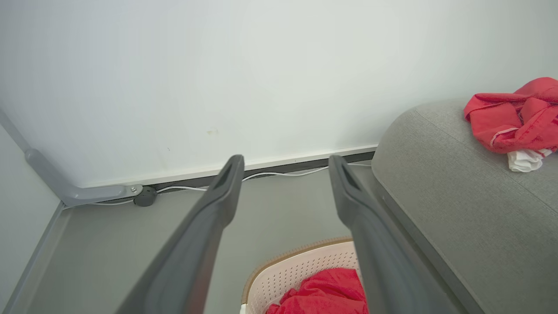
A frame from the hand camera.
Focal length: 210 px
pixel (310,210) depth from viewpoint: 601 mm.
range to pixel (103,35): 366 mm.
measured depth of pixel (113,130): 476 mm.
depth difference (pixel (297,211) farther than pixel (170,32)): 202 mm.
